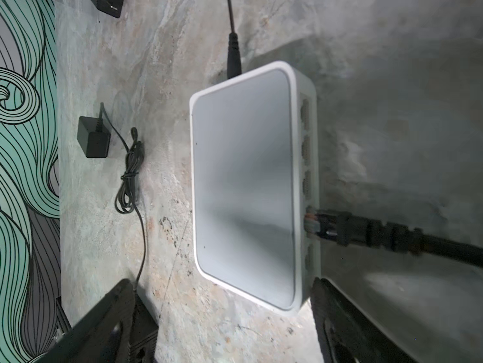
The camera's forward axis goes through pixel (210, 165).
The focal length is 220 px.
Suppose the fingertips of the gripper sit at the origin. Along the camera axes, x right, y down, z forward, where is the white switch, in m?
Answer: (0.012, -0.043, 0.010)
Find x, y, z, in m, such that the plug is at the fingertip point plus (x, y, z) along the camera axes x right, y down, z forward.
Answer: (0.043, -0.028, -0.007)
